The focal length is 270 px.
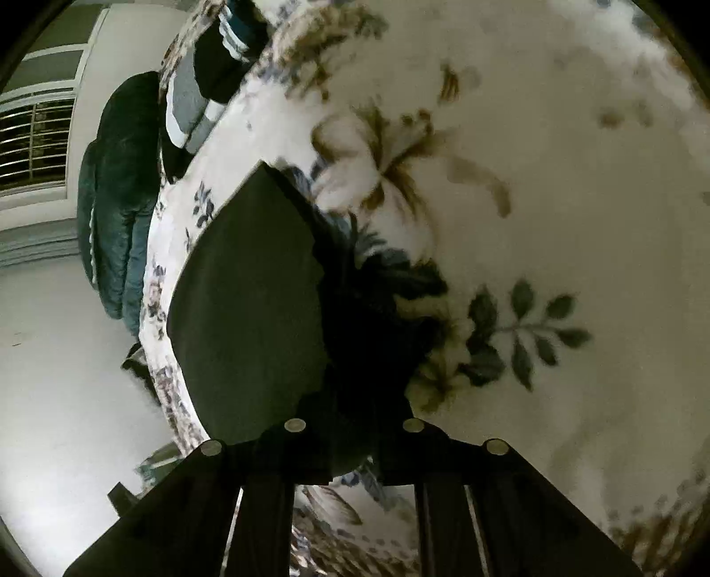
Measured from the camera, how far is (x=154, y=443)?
1.254 metres

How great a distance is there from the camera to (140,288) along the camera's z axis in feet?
2.254

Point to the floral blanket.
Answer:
(532,221)

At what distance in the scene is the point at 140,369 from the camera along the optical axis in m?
1.389

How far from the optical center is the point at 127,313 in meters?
0.773

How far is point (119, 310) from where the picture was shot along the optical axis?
2.528ft

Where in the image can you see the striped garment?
[199, 97]

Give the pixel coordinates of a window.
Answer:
(35, 137)

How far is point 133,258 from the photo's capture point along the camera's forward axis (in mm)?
594

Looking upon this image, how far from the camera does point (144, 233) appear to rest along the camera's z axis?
54.0 centimetres

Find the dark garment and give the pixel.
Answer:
[249,328]
